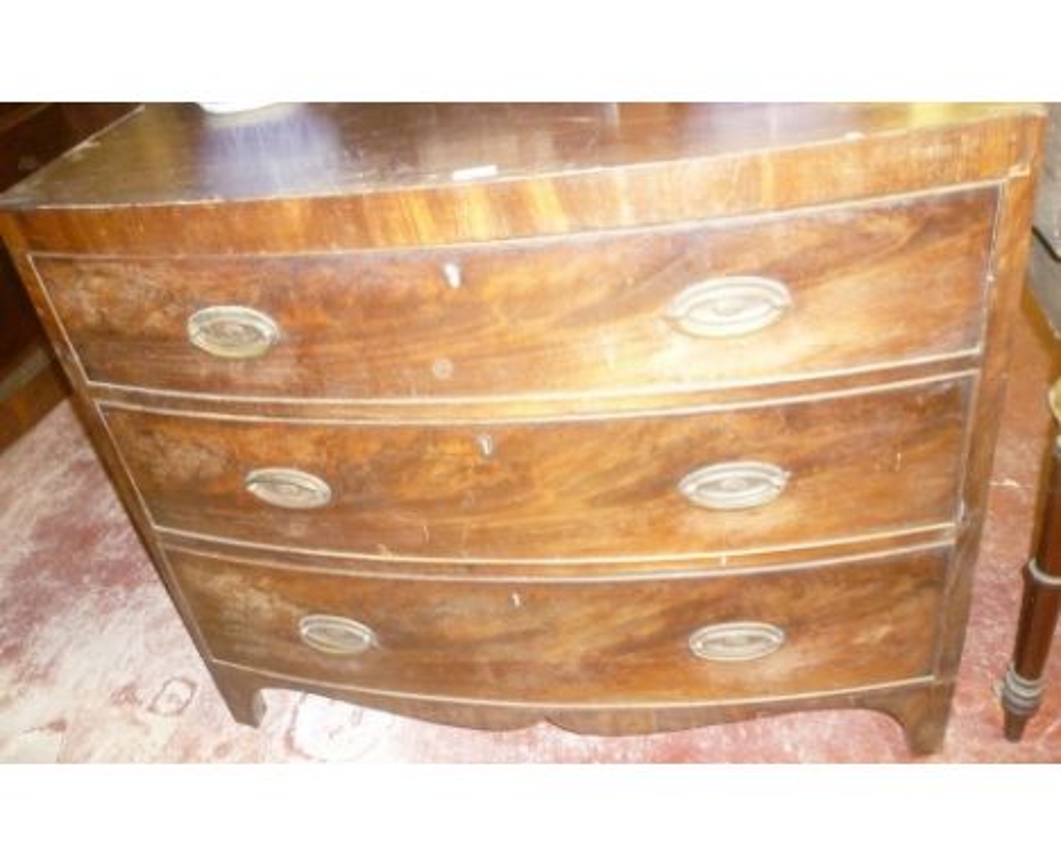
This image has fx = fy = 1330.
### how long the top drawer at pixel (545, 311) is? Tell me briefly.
That's around 0.86 meters.

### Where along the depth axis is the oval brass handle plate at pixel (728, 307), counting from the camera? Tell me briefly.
It's 1.24 meters away.

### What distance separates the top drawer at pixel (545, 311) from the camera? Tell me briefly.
1.26 meters or so.

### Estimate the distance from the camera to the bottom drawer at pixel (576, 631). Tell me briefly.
Approximately 1.50 meters.

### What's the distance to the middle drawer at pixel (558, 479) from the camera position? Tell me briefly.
Roughly 1.37 meters from the viewpoint.

